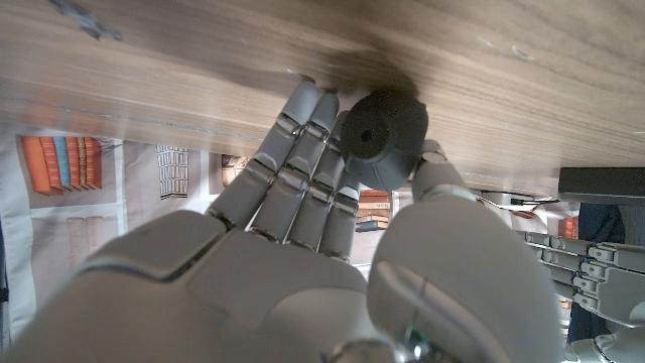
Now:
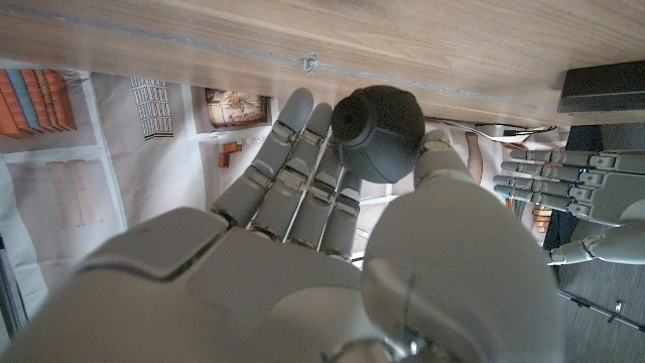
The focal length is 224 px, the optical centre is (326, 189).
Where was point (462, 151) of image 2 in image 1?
hidden
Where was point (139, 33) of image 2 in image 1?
[168, 125]
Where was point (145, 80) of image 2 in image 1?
[170, 147]
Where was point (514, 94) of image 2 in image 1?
[514, 176]
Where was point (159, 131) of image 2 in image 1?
[175, 192]
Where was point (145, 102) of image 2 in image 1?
[167, 165]
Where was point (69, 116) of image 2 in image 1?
[97, 176]
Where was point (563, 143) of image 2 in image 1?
[576, 213]
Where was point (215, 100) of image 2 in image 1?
[229, 165]
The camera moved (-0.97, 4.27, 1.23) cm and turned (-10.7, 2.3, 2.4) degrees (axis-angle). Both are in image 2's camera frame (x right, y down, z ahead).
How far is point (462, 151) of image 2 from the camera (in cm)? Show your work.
Match in image 1: hidden, so can't triangulate
Depth ≈ 70.9 cm
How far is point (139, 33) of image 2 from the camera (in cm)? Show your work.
Match in image 1: (168, 125)
Lens distortion: small, but non-square pixels can throw off triangulation
Depth ≈ 25.7 cm
